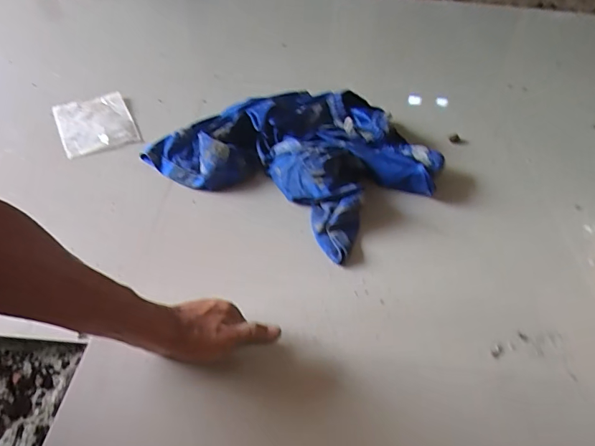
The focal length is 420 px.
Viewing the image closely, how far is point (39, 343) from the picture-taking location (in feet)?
1.59

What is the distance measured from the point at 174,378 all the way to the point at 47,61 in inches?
42.96

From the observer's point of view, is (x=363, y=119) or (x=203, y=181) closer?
(x=203, y=181)

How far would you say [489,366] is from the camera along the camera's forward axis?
477 mm

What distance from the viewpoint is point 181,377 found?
0.42m

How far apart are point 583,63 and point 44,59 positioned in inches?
54.64

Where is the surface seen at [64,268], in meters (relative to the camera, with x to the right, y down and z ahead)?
(-0.191, 0.037, 0.346)

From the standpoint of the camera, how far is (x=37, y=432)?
40.4 centimetres

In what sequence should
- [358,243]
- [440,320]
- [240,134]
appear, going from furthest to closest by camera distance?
[240,134] > [358,243] > [440,320]

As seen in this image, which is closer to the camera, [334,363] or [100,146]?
[334,363]

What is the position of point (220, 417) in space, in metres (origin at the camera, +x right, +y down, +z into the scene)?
(-0.076, 0.194, 0.421)

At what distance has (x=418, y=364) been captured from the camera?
0.46 metres

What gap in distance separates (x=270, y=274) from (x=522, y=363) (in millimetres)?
338

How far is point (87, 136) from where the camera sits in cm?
72.4

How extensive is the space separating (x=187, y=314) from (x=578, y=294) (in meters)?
0.53

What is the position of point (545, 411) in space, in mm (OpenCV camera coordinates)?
(272, 206, 463)

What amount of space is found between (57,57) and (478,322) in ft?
4.00

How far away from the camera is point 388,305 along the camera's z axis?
1.727ft

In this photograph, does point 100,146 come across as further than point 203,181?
Yes

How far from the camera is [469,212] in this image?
67.4 centimetres

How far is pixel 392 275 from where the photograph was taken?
1.842ft

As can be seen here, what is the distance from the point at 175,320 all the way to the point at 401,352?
0.25m

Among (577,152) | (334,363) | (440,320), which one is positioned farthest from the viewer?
(577,152)
